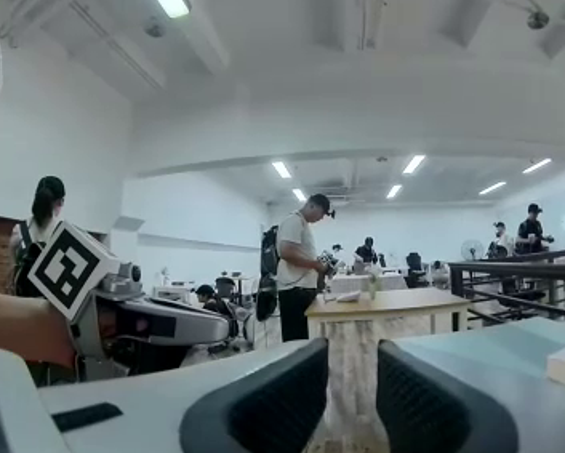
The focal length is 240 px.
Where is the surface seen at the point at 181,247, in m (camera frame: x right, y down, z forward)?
(-1.700, 0.342, 4.111)

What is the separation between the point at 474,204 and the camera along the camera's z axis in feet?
14.27

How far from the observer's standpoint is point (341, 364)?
221.3cm

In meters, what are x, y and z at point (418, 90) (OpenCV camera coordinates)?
(1.356, -1.468, 2.066)

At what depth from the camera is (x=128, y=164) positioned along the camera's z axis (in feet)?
9.22

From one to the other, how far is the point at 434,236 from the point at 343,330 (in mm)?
2999

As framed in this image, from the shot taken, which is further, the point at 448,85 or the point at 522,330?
the point at 448,85

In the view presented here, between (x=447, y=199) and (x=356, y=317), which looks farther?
(x=447, y=199)

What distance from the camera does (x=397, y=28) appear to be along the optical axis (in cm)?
201.6

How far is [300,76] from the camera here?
2.37 m

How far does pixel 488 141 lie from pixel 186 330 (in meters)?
2.93

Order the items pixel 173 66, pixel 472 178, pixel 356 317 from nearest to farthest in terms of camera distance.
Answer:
pixel 356 317 → pixel 173 66 → pixel 472 178

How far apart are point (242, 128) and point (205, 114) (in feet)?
1.70

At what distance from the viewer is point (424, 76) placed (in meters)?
2.06

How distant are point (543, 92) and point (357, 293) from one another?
11.432 ft

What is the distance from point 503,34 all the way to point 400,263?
443.8 cm

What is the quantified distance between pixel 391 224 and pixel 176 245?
4.14 meters

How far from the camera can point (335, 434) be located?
1.19 m

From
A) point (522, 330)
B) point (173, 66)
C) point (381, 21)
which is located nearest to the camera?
point (522, 330)

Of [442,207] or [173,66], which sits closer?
[173,66]

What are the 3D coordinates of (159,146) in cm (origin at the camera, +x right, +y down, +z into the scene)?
(-143.6, -89.3, 270.3)

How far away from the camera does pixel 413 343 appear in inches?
31.59

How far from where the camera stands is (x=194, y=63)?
102.67 inches
